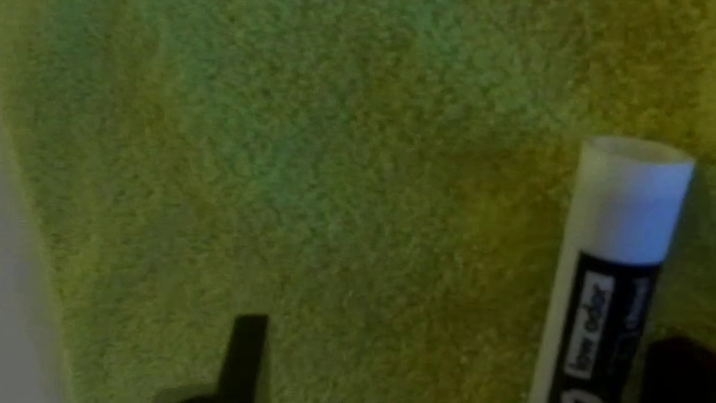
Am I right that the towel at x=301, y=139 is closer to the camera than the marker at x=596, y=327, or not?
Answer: no
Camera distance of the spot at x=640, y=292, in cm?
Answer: Roughly 14.2 centimetres from the viewpoint.
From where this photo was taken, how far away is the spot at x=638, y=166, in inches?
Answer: Looks like 5.3 inches.
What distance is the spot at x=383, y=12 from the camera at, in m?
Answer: Somewhere near 0.155 metres.
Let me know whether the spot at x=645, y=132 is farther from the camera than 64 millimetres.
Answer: yes
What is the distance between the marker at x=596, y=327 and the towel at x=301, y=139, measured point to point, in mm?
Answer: 77 millimetres or so.
